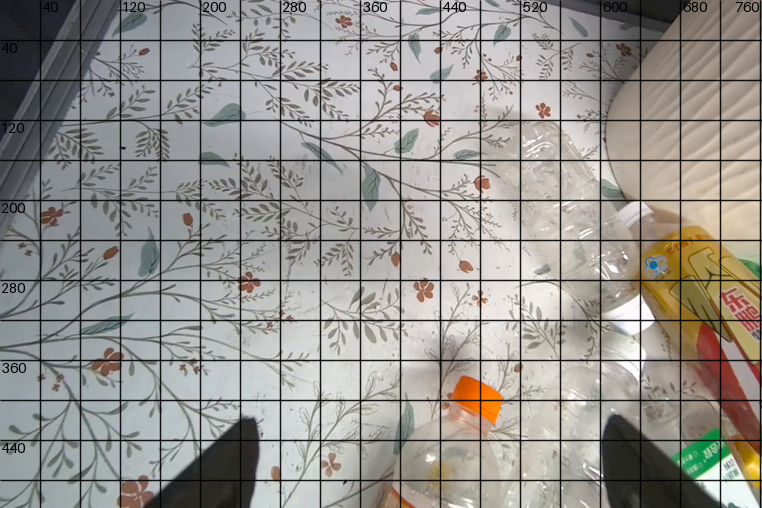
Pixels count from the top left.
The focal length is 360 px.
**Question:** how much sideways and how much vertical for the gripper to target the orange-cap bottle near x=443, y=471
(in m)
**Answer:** 0.010 m to the right, then 0.115 m down

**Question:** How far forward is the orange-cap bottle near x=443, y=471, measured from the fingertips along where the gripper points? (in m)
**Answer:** 0.063 m

